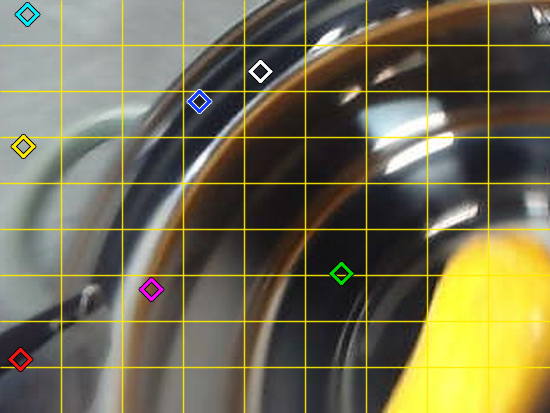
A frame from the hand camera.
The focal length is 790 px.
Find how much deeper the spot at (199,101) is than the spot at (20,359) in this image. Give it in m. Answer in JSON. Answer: {"answer_m": 0.120}
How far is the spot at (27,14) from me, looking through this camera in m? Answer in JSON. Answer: {"answer_m": 0.461}
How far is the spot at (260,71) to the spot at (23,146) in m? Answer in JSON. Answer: {"answer_m": 0.232}
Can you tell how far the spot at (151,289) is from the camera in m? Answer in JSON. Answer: {"answer_m": 0.228}
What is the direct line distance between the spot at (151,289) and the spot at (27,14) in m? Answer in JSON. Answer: {"answer_m": 0.285}
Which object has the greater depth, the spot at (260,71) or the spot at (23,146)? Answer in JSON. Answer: {"answer": "spot at (23,146)"}
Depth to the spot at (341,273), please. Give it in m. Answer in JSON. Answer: {"answer_m": 0.270}
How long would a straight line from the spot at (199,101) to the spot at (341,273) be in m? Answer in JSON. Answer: {"answer_m": 0.080}
